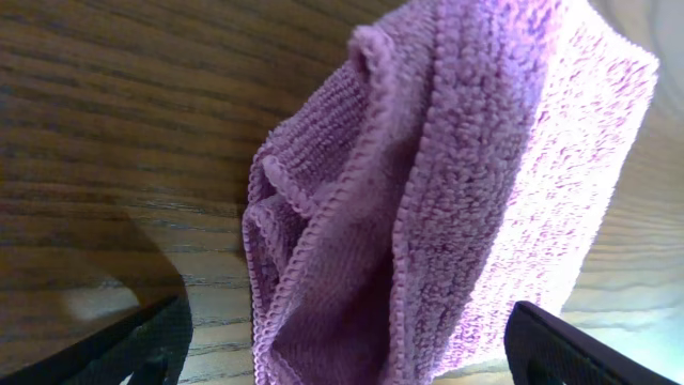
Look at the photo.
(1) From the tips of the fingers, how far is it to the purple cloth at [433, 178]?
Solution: 2.0 in
